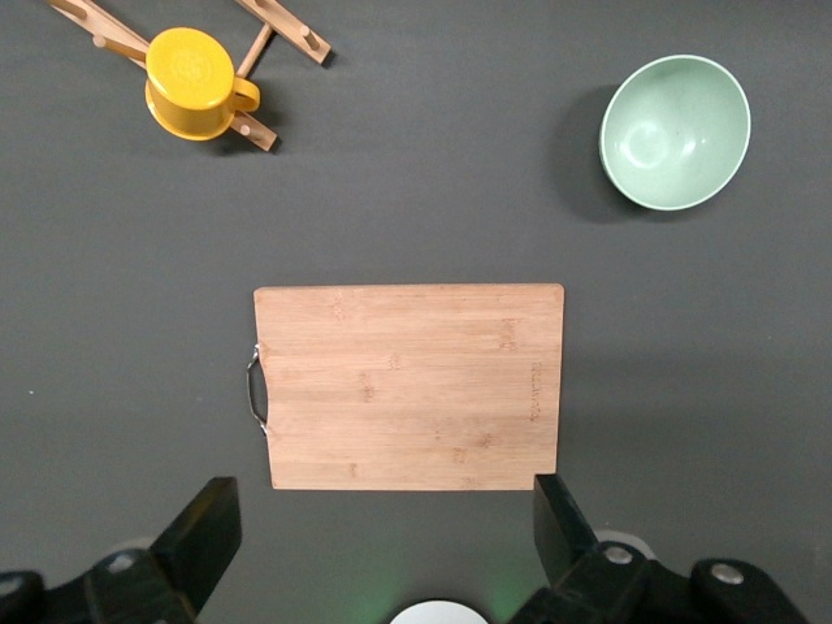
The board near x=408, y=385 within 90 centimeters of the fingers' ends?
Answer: Yes.
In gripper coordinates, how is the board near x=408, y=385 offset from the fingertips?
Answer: Left by 0.3 centimeters, down by 4.8 centimeters and forward by 39.3 centimeters.
